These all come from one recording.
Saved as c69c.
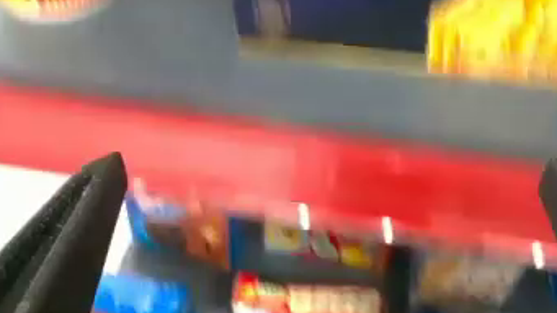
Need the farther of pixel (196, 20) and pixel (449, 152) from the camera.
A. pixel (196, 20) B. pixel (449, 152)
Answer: A. pixel (196, 20)
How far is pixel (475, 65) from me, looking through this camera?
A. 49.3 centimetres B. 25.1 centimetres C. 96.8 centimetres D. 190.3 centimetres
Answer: B. 25.1 centimetres
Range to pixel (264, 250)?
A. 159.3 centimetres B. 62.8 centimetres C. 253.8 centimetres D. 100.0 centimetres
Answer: B. 62.8 centimetres
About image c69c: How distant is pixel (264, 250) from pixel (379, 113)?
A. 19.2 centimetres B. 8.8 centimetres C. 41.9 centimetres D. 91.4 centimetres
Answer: C. 41.9 centimetres
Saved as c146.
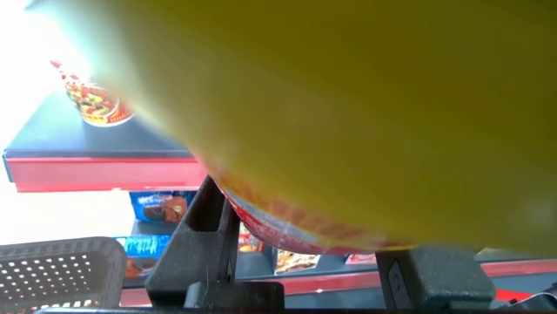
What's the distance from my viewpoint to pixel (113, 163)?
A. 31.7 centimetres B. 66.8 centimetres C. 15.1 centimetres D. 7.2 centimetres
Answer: A. 31.7 centimetres
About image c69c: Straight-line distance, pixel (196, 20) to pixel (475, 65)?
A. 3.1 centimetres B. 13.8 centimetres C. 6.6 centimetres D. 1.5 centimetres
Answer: B. 13.8 centimetres
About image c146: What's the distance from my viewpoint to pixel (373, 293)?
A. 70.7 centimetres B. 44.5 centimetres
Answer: A. 70.7 centimetres
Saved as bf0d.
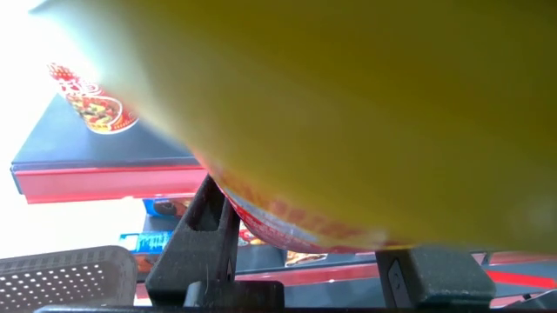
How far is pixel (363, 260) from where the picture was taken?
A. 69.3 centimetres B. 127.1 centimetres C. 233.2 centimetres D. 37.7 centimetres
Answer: A. 69.3 centimetres
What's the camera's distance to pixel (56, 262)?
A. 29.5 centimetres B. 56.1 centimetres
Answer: A. 29.5 centimetres
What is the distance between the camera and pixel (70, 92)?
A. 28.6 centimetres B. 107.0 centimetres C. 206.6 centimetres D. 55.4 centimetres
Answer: A. 28.6 centimetres
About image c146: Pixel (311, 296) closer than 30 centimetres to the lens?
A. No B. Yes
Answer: A. No
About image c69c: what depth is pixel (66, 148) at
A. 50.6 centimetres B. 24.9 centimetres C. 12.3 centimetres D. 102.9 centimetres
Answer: B. 24.9 centimetres
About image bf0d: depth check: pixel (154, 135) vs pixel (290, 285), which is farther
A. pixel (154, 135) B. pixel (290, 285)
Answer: B. pixel (290, 285)
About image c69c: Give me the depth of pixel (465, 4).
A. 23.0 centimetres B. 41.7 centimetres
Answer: A. 23.0 centimetres
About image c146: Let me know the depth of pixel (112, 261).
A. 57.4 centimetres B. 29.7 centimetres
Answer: B. 29.7 centimetres
